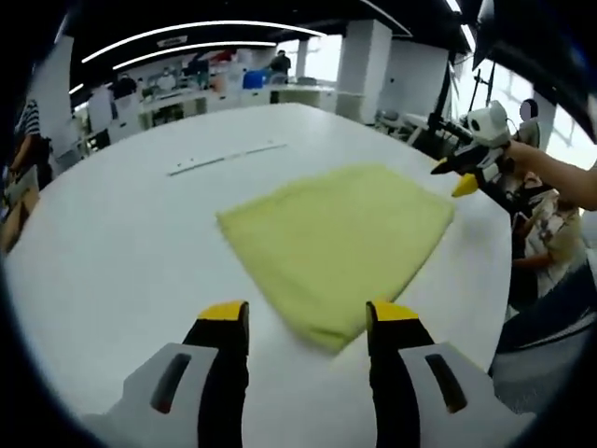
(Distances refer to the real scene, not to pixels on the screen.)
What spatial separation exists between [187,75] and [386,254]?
636.0 cm

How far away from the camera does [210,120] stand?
0.643 metres

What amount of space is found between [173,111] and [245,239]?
506.8cm

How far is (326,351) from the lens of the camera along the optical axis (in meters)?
0.140

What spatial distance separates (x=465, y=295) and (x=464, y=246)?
0.104 metres

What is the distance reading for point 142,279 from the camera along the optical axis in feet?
0.523

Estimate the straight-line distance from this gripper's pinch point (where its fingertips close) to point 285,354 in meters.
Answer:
0.063

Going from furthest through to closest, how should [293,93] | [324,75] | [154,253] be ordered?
[324,75], [293,93], [154,253]

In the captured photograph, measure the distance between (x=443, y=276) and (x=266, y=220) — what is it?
0.803 feet

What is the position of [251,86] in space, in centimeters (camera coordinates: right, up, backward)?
(-70.8, 169.9, -204.1)

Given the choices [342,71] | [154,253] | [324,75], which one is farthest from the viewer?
[324,75]

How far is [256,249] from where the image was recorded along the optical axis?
8.45 inches

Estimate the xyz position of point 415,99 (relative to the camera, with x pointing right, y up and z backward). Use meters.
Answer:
(2.383, 2.641, -3.281)

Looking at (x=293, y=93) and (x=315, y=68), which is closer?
(x=293, y=93)

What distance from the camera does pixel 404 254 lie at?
23.1 centimetres

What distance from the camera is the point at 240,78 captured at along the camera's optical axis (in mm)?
1846

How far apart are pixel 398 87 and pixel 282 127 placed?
14.783 ft

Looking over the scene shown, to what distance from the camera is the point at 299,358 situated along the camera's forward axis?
5.24 inches

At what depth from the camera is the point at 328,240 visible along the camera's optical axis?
23.6 centimetres

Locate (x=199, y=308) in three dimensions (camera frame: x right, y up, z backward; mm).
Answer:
(-102, -84, -154)

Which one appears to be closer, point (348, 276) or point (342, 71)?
point (348, 276)

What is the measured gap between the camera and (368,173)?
0.386 m

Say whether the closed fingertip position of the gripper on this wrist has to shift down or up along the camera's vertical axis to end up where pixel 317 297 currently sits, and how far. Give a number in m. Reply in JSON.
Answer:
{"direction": "down", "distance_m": 0.023}

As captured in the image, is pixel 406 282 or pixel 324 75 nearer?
pixel 406 282

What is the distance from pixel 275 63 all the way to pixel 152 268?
181.58 inches

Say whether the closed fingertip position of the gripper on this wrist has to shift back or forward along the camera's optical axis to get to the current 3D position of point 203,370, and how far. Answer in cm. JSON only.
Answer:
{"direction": "back", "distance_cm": 7.7}

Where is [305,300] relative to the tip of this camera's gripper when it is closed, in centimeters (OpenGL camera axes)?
(0.1, -2.4, -5.0)
